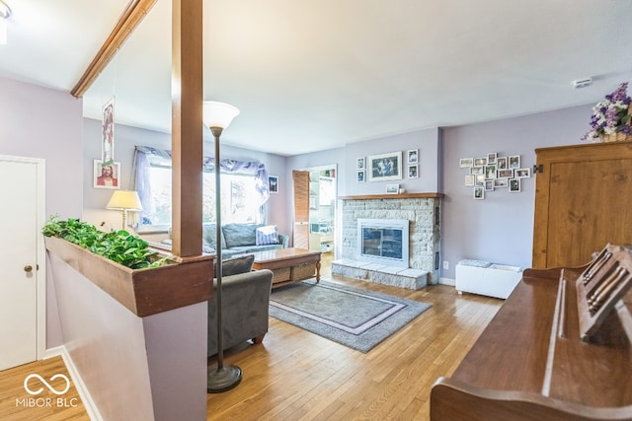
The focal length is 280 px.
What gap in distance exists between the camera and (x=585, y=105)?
346 centimetres

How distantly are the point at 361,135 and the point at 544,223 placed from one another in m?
3.71

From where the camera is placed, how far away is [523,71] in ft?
8.64

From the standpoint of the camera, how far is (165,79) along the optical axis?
2.80 meters

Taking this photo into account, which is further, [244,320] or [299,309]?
[299,309]

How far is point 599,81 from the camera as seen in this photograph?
278 cm

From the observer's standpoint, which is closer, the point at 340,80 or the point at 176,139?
the point at 176,139

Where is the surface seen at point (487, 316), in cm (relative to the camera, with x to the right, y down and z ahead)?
(199, 124, 327)

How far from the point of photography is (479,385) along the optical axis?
740mm

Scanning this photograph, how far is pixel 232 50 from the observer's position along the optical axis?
7.53ft

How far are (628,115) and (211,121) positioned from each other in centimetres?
245

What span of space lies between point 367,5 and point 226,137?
4.03 meters

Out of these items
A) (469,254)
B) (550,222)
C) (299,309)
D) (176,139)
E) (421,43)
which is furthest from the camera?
(469,254)

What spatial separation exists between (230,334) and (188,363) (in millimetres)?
1325

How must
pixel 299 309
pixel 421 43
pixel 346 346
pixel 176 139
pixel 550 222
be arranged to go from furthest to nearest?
pixel 299 309
pixel 346 346
pixel 421 43
pixel 550 222
pixel 176 139

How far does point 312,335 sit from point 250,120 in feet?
10.0

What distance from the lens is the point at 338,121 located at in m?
4.23

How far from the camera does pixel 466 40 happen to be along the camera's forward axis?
2.15 metres

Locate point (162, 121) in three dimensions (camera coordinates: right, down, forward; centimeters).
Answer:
(-232, -134, 426)

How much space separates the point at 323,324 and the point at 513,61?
10.0 ft

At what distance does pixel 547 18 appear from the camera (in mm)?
1887

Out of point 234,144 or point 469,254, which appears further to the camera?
point 234,144

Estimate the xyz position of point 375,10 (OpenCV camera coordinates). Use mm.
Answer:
(383, -1285, 1809)
